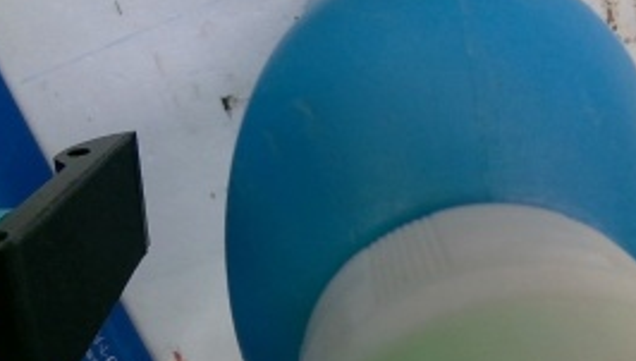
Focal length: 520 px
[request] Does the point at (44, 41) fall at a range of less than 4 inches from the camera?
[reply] No
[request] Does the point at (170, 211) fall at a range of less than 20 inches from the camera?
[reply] Yes
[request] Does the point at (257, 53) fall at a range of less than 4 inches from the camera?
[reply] No
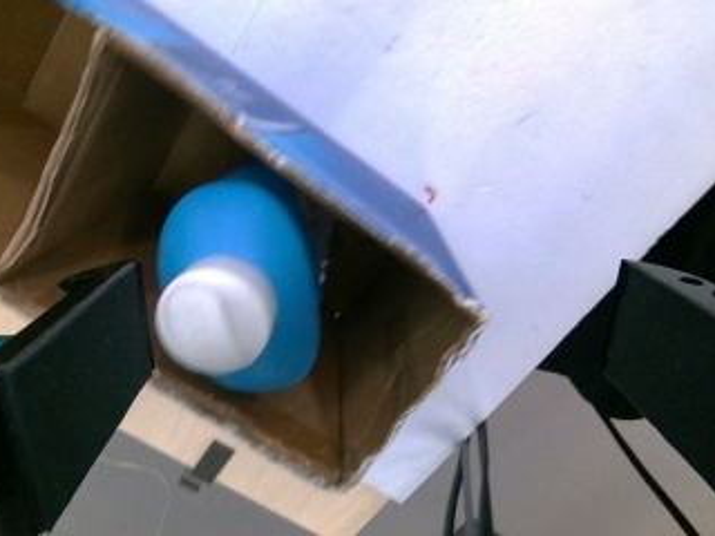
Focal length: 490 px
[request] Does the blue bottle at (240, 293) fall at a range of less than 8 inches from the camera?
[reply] Yes
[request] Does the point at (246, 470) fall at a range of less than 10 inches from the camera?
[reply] No
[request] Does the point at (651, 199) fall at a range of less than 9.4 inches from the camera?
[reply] No
